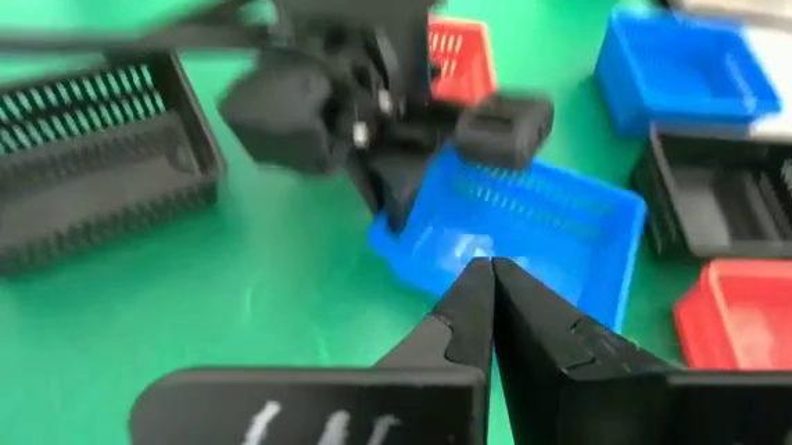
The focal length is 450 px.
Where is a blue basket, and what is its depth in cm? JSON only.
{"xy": [680, 72], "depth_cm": 48.4}
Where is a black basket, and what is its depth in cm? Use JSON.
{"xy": [113, 165], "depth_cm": 30.9}
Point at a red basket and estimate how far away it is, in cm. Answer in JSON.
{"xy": [771, 315], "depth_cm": 35.2}
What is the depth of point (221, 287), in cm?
28.8
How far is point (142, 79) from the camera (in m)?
0.31
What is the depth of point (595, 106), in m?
0.45
